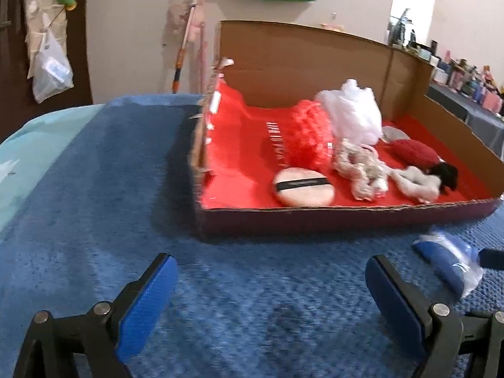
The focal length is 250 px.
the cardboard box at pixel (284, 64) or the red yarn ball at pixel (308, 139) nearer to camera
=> The red yarn ball
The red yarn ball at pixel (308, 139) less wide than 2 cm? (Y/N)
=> N
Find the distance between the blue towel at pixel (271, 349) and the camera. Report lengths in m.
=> 0.119 m
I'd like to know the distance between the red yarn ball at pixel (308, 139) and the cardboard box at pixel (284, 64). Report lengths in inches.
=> 7.1 in
